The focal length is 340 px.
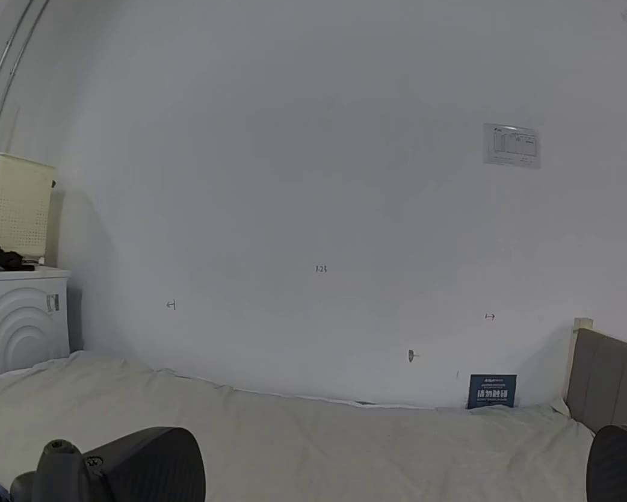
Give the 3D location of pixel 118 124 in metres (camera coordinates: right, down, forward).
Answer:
(-1.020, -0.620, 1.519)

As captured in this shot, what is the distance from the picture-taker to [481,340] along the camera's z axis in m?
1.07

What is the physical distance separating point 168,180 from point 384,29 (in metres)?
1.10

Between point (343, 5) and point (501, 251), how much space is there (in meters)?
1.24

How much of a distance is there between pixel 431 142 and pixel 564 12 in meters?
1.00

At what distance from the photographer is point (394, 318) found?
115.0 cm

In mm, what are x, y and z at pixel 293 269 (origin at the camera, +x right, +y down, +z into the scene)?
(-74, 68, 1247)

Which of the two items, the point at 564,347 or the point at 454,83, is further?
the point at 454,83

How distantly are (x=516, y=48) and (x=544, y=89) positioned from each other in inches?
8.59

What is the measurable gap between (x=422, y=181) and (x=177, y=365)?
48.23 inches

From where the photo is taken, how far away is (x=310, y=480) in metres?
0.64

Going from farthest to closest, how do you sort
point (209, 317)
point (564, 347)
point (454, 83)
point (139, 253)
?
point (139, 253) > point (209, 317) > point (454, 83) > point (564, 347)

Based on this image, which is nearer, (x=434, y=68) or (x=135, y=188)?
(x=434, y=68)

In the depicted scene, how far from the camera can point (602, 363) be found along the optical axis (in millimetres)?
704

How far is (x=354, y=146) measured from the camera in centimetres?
121.6

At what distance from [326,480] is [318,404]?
17.60 inches

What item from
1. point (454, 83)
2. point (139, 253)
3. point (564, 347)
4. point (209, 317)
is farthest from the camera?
point (139, 253)

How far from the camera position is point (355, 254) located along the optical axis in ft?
3.92

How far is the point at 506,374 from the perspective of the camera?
1.04m

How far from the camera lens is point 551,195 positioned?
3.374 feet

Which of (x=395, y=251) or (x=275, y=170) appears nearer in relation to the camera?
(x=395, y=251)

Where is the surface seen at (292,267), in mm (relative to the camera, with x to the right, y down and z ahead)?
(-77, 59, 1248)

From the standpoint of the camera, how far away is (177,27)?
1.48 meters
